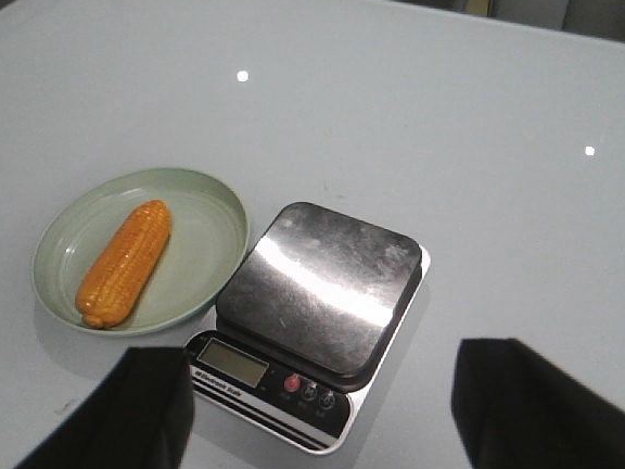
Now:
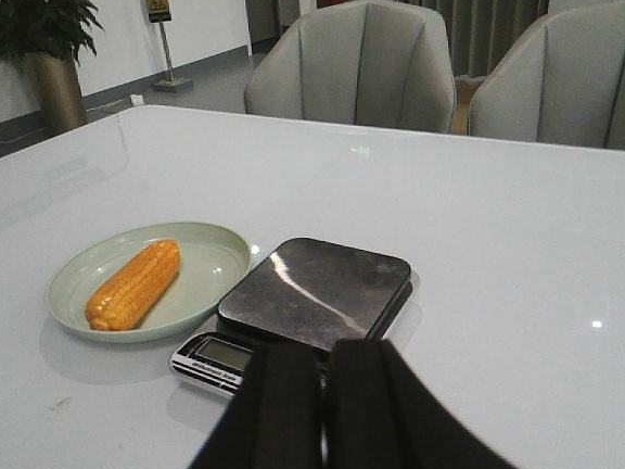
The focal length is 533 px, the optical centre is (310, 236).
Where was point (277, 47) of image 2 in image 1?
out of view
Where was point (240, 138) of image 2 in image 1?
[221, 14]
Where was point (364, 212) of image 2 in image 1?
[367, 142]
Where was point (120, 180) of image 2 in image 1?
[88, 82]
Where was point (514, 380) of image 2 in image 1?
hidden
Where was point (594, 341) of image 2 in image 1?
[603, 335]
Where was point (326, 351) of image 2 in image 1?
[330, 369]
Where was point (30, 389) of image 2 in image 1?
[33, 387]
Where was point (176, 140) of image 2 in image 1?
[146, 15]
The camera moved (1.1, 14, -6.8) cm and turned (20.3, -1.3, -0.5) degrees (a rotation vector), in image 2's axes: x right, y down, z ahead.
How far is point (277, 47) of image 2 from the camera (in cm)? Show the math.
Same point in image 1: out of view, so can't triangulate
Estimated depth ≈ 125.2 cm
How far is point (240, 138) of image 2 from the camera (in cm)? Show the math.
Same point in image 1: (221, 14)
Lens distortion: small
Corrected for the turn = (221, 14) rotated by (-20.3, 1.3, 0.5) degrees = (241, 214)
Shift in y = 214 − 138 = 76 px
Pixels from centre = 214 − 236 = -22 px
Depth = (focal length × move down − pixels from centre × move ahead) / shift = (533 × 14 − (-22) × (-6.8)) / 76 = (7462 − 149.6) / 76 = 7312.4 / 76 = 96.2 cm
